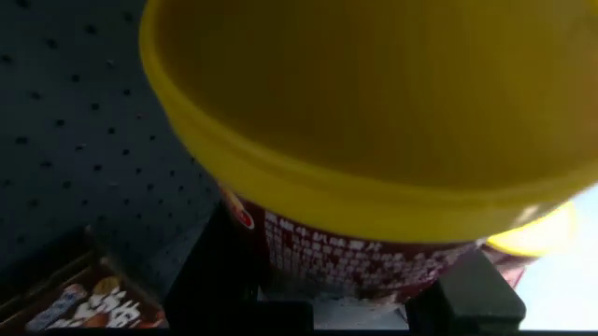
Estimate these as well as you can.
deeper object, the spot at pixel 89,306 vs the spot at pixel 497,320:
spot at pixel 89,306
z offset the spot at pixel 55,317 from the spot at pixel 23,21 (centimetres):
5.8
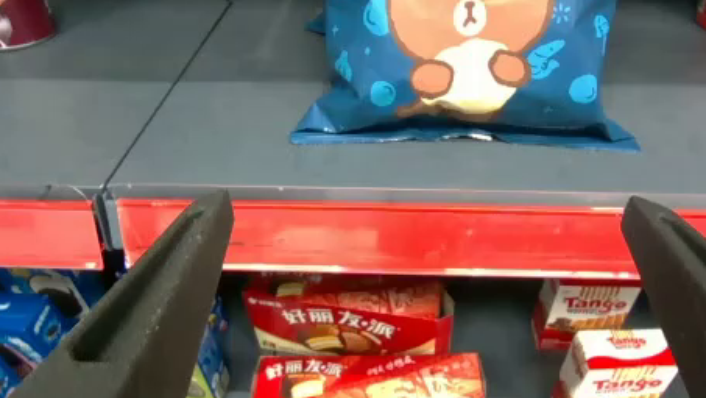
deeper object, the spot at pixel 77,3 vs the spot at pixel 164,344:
spot at pixel 77,3
